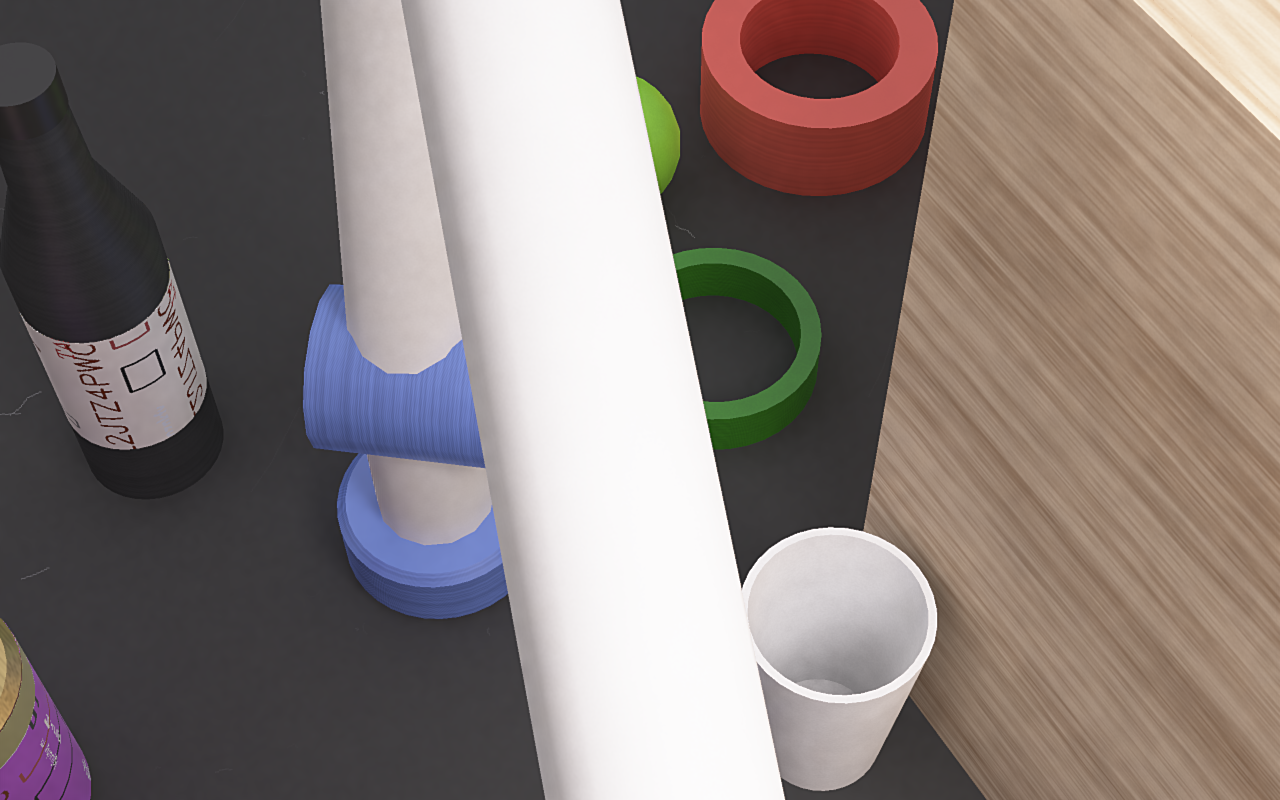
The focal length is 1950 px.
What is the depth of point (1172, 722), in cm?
59.5
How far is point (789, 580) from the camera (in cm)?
73.0
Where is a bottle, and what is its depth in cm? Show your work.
Pixel: (98, 295)
Opposite edges: (15, 302), (160, 237)
Apparent size = √((160 - 15)² + (302 - 237)²) = 159 px
True size ≈ 5.9 cm
Depth = focal length × true size / apparent size = 1950 × 5.9 / 159 = 72.4 cm
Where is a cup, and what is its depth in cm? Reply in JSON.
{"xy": [836, 644], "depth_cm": 76.8}
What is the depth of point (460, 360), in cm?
70.1
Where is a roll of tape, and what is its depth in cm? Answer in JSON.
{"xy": [810, 129], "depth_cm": 89.9}
